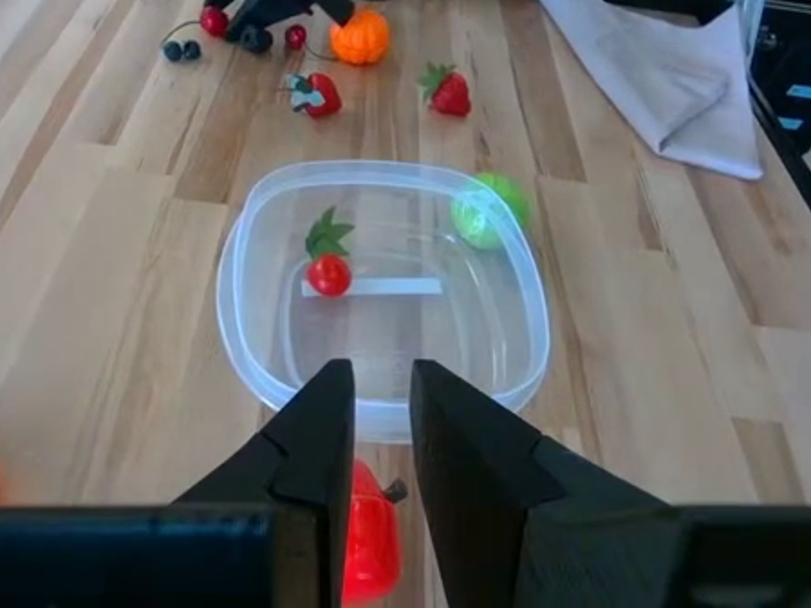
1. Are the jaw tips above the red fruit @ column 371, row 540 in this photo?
yes
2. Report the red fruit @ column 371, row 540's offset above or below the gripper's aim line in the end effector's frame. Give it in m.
down 0.129
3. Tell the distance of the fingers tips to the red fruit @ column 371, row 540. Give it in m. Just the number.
0.163
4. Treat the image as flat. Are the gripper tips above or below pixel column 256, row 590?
above
